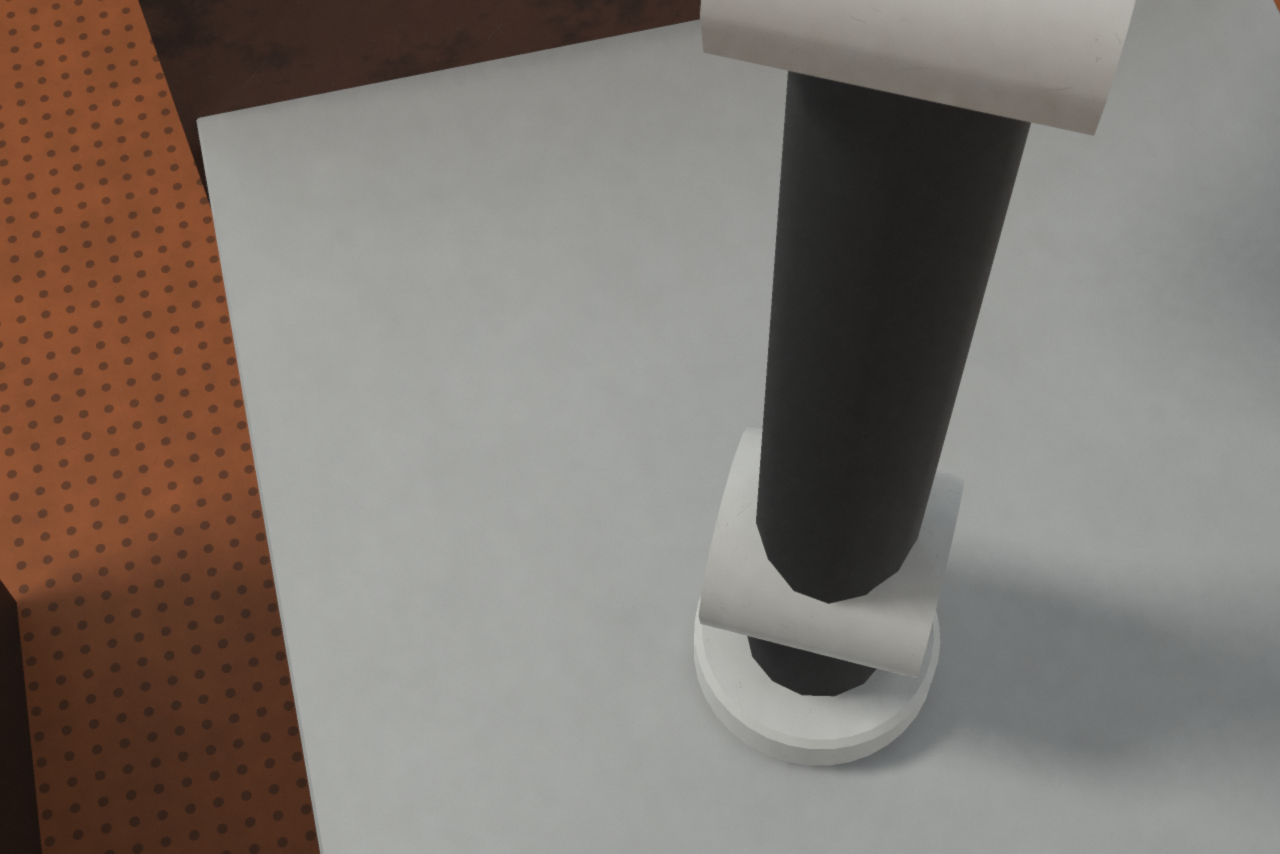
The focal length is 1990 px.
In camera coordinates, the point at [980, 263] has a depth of 26.7 inches.
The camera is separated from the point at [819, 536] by 34.6 inches.
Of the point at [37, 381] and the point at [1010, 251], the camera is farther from the point at [37, 381].
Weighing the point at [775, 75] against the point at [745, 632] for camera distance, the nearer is the point at [745, 632].
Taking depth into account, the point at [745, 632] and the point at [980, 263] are 14.0 inches apart.
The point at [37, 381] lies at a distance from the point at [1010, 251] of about 43.7 inches.
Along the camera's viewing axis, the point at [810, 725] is 41.6 inches out.
